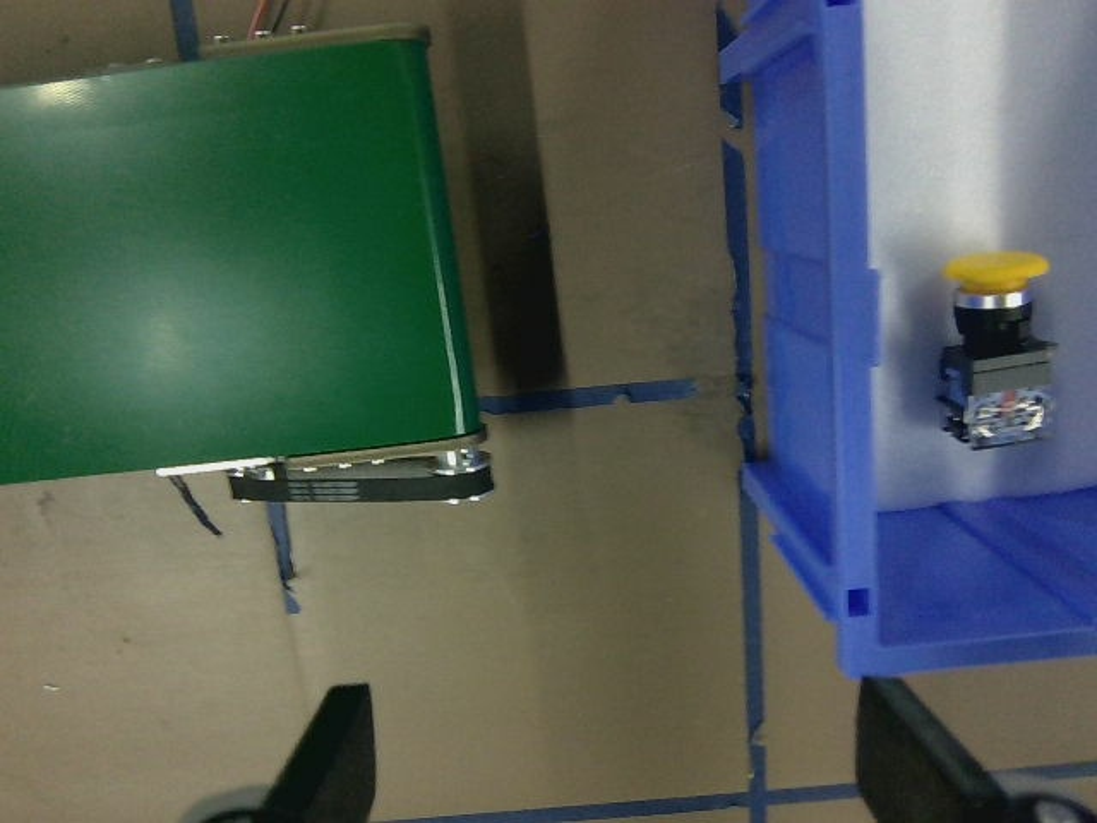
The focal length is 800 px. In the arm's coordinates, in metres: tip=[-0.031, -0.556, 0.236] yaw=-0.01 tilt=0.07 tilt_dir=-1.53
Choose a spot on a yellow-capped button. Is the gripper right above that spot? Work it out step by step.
Yellow-capped button: pixel (1000, 273)
Going straight down, the gripper lands at: (575, 442)
Error right in the picture ≈ 0.179 m
Error up in the picture ≈ 0.080 m
Picture right, in the arm's axes = (cos(yaw), sin(yaw)) = (cos(-0.01), sin(-0.01)) = (1.000, -0.010)
Picture up, in the arm's axes = (-sin(yaw), cos(yaw)) = (0.010, 1.000)
Move = error right × picture right + error up × picture up = 0.179 × (1.000, -0.010) + 0.080 × (0.010, 1.000) = (0.180, 0.078) m
Goal = tip + move = (-0.031, -0.556) + (0.180, 0.078) = (0.149, -0.478) m
Length of the move = √(0.180² + 0.078²) = 0.196 m
Lined up (within 0.02 m)? 0.196 ≥ 0.02, so no
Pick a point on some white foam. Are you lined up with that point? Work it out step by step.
White foam: pixel (981, 84)
Going straight down, the gripper lands at: (575, 442)
Error right in the picture ≈ 0.170 m
Error up in the picture ≈ 0.158 m
Picture right, in the arm's axes = (cos(yaw), sin(yaw)) = (cos(-0.01), sin(-0.01)) = (1.000, -0.010)
Picture up, in the arm's axes = (-sin(yaw), cos(yaw)) = (0.010, 1.000)
Move = error right × picture right + error up × picture up = 0.170 × (1.000, -0.010) + 0.158 × (0.010, 1.000) = (0.172, 0.156) m
Goal = tip + move = (-0.031, -0.556) + (0.172, 0.156) = (0.141, -0.400) m
Length of the move = √(0.172² + 0.156²) = 0.232 m
Lined up (within 0.02 m)? 0.232 ≥ 0.02, so no
